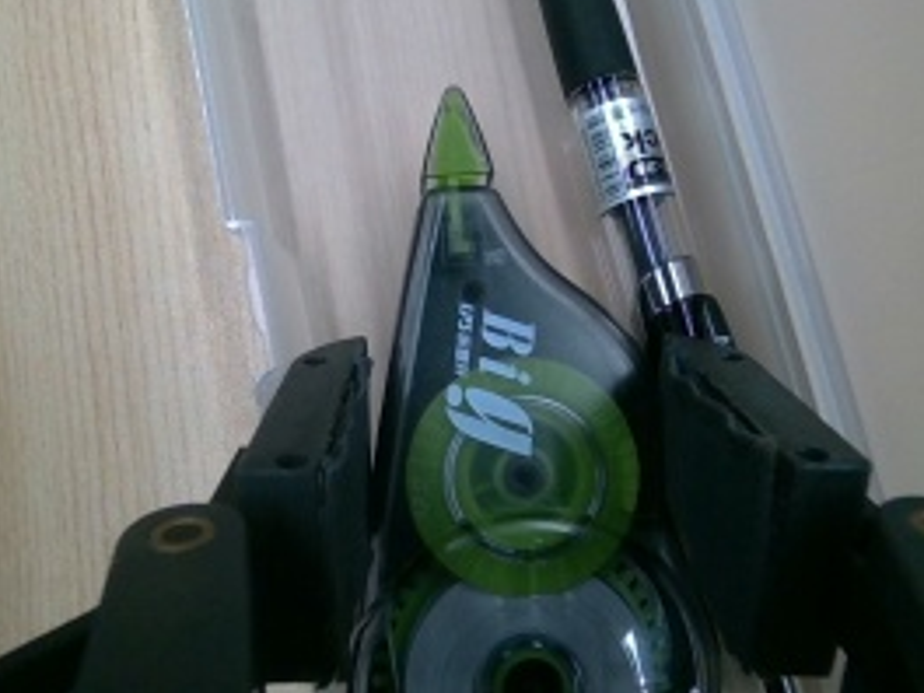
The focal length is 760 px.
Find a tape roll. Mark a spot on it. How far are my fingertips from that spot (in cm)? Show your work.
Where the fingertips would meet: pixel (510, 386), depth ≈ 11.2 cm
Tape roll: pixel (519, 467), depth ≈ 8.5 cm
Ahead = object depth − fingertip depth = 8.5 − 11.2 = -2.7 cm
Right of the fingertips ≈ -0.1 cm
Down from the fingertips ≈ 0.7 cm
Total distance = √(ahead² + right² + down²) = √((-2.7)² + (-0.1)² + 0.7²) = 2.8 cm
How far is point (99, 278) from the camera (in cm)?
12.5
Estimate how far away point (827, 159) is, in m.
0.122
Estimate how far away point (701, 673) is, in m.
0.082
